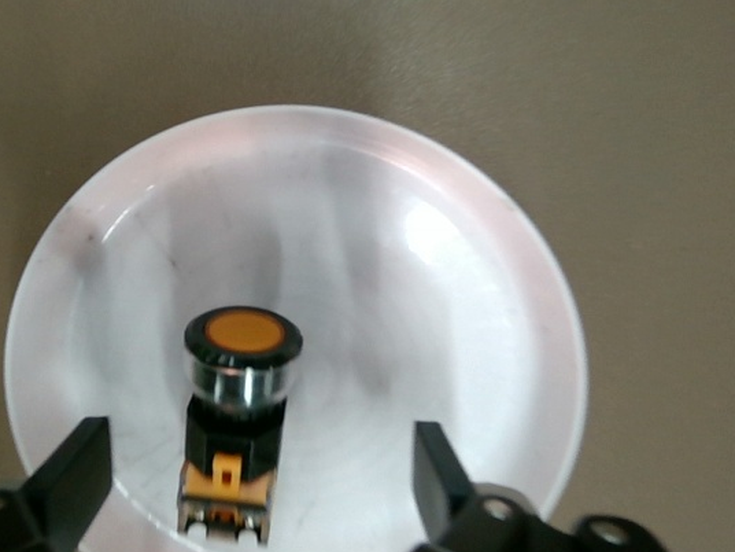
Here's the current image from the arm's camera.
(1) For this frame, decide whether the end effector is aligned with the pale pink plate near column 450, row 283 to within 0.041 m.
A. Yes B. No
Solution: B. No
(2) sideways + vertical offset from gripper axis to the orange switch near column 237, row 426
Answer in m.
Solution: 0.007 m to the left and 0.010 m up
(3) Along the line the hand is pointing, how far ahead of the fingertips does the pale pink plate near column 450, row 283 lie? Answer in m.
Solution: 0.008 m
